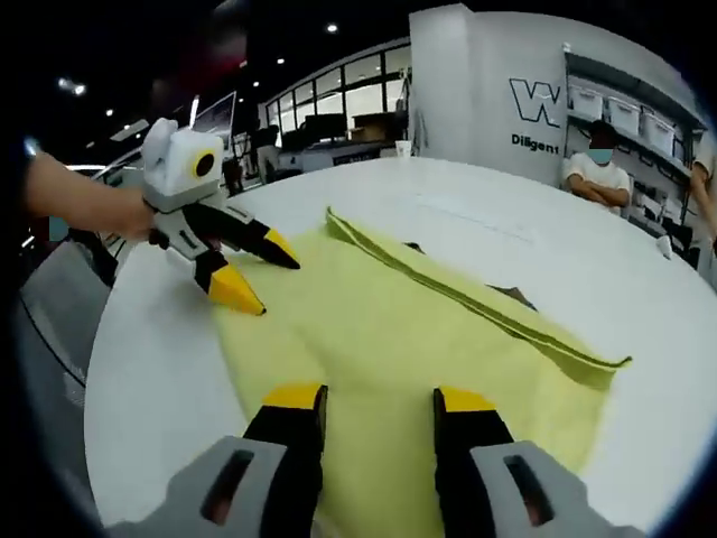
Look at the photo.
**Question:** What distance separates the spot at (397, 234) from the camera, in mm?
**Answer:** ~291 millimeters.

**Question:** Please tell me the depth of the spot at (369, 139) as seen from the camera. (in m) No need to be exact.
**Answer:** ~2.19 meters.

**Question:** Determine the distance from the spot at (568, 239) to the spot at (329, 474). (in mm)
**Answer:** ~422 millimeters.

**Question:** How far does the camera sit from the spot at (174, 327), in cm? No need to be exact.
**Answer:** ~16 centimeters.

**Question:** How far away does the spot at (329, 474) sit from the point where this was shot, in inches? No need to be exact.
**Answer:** ~3 inches.

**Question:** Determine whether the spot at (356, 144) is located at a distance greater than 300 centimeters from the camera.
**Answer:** No.

